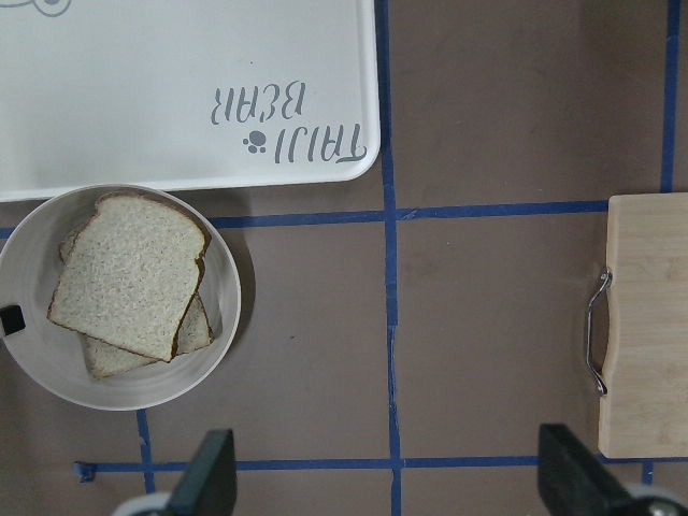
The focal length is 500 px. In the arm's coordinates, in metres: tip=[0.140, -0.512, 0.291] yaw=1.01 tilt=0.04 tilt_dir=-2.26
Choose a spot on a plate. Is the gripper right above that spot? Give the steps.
Plate: at (48, 352)
Spot straight below the gripper: (374, 291)
Gap right in the picture ≈ -0.295 m
Gap up in the picture ≈ -0.048 m
Picture right, in the arm's axes = (cos(yaw), sin(yaw)) = (cos(1.01), sin(1.01)) = (0.532, 0.847)
Picture up, in the arm's axes = (-sin(yaw), cos(yaw)) = (-0.847, 0.532)
Move = gap right × picture right + gap up × picture up = -0.295 × (0.532, 0.847) + (-0.048) × (-0.847, 0.532) = (-0.116, -0.275) m
Target = tip + move = (0.140, -0.512) + (-0.116, -0.275) = (0.024, -0.787) m
Distance to move = √((-0.116)² + (-0.275)²) = 0.298 m
Lined up (within 0.02 m)? 0.298 ≥ 0.02, so no
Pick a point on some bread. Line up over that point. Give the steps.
Bread: at (132, 273)
Spot straight below the gripper: (374, 291)
Gap right in the picture ≈ -0.203 m
Gap up in the picture ≈ 0.025 m
Picture right, in the arm's axes = (cos(yaw), sin(yaw)) = (cos(1.01), sin(1.01)) = (0.532, 0.847)
Picture up, in the arm's axes = (-sin(yaw), cos(yaw)) = (-0.847, 0.532)
Move = gap right × picture right + gap up × picture up = -0.203 × (0.532, 0.847) + 0.025 × (-0.847, 0.532) = (-0.129, -0.159) m
Target = tip + move = (0.140, -0.512) + (-0.129, -0.159) = (0.011, -0.671) m
Distance to move = √((-0.129)² + (-0.159)²) = 0.205 m
Lined up to begin with (within 0.02 m)? 0.205 ≥ 0.02, so no
